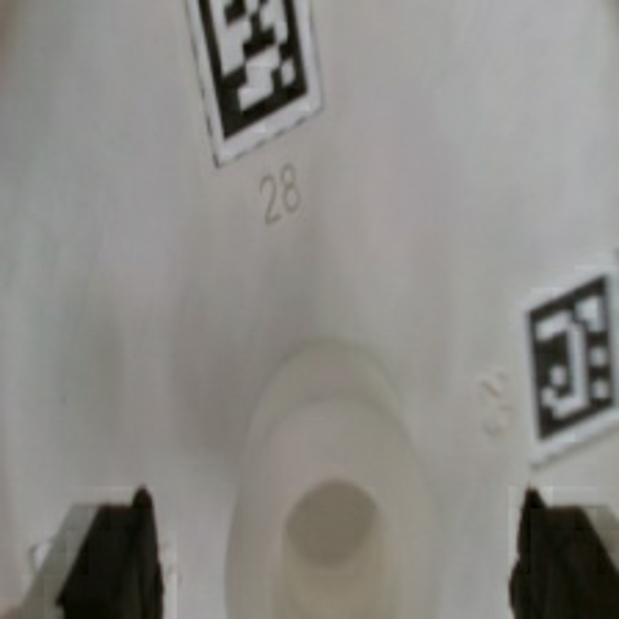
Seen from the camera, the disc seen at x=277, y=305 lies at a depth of 101 millimeters.
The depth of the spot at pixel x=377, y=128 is 97 millimeters.
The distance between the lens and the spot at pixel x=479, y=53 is 95 millimeters.
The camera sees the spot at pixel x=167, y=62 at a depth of 94 millimeters.
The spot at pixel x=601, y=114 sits 97 millimeters from the camera.
